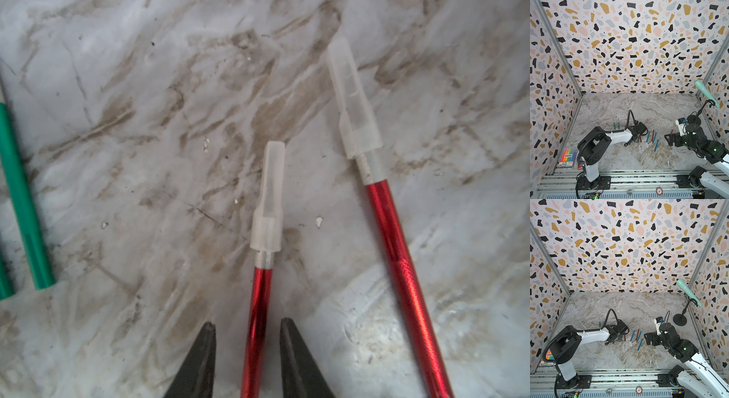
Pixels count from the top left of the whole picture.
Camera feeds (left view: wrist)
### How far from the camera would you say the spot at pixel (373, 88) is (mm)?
94mm

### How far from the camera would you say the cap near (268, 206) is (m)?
0.10m

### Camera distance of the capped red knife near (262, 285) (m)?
0.09m

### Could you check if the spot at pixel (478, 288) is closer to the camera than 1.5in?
nope

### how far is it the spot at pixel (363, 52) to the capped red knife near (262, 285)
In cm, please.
10cm

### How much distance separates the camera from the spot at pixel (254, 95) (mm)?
97mm

